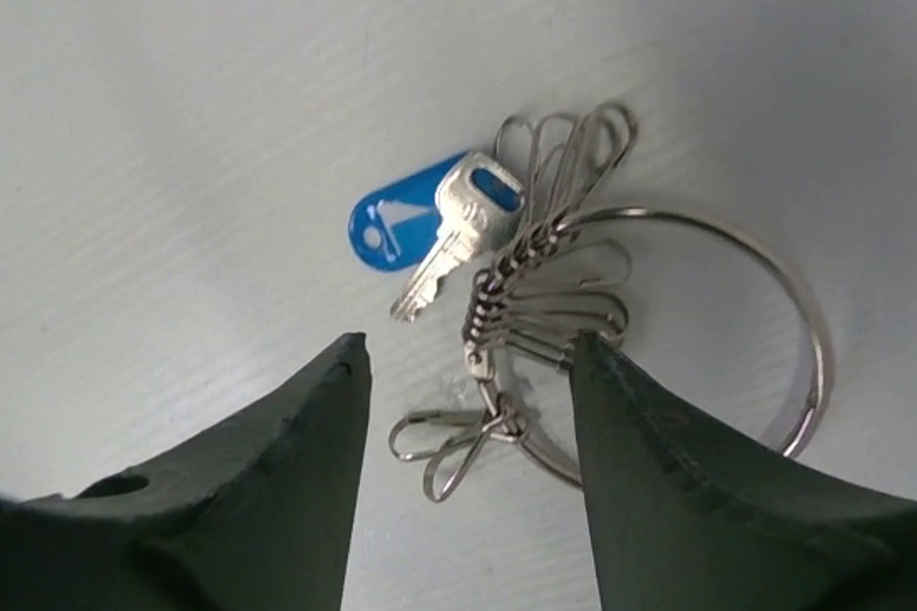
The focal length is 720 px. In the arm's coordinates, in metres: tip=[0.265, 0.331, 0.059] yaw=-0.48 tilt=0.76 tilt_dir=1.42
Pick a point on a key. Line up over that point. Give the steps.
Key: pixel (477, 189)
Where the gripper would land: (500, 320)
Offset right in the picture: about -0.010 m
Offset up in the picture: about 0.031 m
Picture right, in the arm's axes = (cos(yaw), sin(yaw)) = (cos(-0.48), sin(-0.48)) = (0.887, -0.462)
Picture up, in the arm's axes = (-sin(yaw), cos(yaw)) = (0.462, 0.887)
Move = offset right * picture right + offset up * picture up = -0.010 * (0.887, -0.462) + 0.031 * (0.462, 0.887) = (0.005, 0.032) m
Goal = tip + move = (0.265, 0.331) + (0.005, 0.032) = (0.270, 0.363) m
Length of the move = sqrt(0.005^2 + 0.032^2) = 0.032 m
Lined up already (within 0.02 m)? 0.032 >= 0.02, so no
